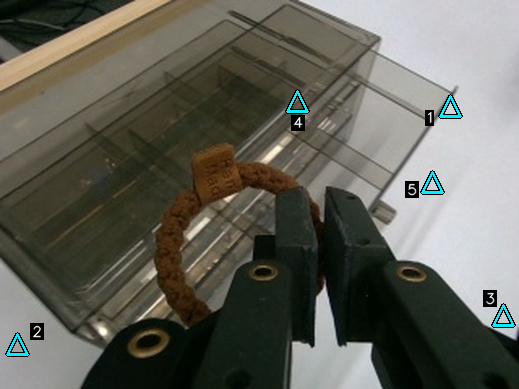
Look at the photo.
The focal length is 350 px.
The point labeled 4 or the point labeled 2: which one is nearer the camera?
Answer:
The point labeled 4.
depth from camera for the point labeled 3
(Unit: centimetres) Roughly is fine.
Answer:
24 cm.
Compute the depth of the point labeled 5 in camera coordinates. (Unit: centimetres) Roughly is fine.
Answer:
29 cm.
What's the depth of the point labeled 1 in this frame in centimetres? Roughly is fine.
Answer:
34 cm.
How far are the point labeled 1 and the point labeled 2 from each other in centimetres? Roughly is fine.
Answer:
40 cm.
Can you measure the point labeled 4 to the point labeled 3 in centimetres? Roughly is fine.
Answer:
21 cm.
